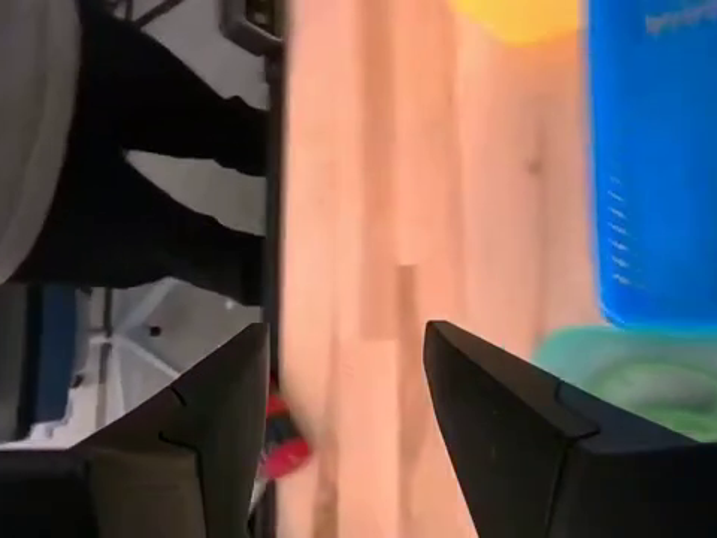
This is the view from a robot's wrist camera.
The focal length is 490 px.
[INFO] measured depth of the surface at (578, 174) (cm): 26.2
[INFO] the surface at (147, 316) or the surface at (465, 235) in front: surface at (465, 235)
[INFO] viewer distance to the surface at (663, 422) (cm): 23.2
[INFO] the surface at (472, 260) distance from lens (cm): 28.8
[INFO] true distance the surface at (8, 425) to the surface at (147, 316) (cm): 68.0
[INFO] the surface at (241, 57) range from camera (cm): 39.3
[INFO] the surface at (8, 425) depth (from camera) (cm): 112.9
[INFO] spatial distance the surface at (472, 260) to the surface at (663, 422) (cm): 11.7
